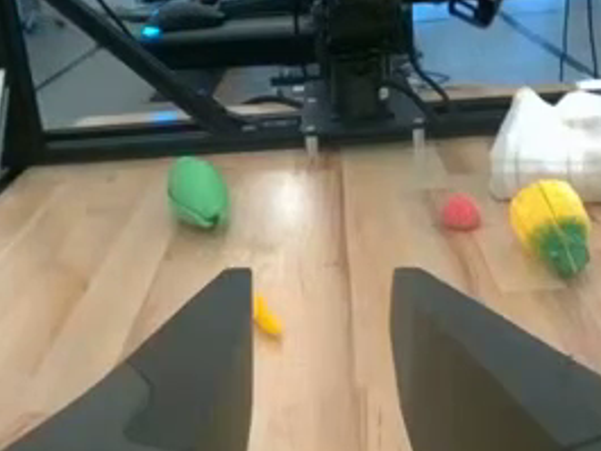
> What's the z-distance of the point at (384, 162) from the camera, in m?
Roughly 0.702 m.
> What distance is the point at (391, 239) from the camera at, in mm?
Roughly 550 mm.
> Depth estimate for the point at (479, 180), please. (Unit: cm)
Roughly 64.2 cm.
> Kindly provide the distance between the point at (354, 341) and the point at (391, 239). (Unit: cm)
Roughly 13.4 cm.
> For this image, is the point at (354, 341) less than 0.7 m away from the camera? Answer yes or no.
Yes.
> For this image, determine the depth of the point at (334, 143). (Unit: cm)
Roughly 74.8 cm.
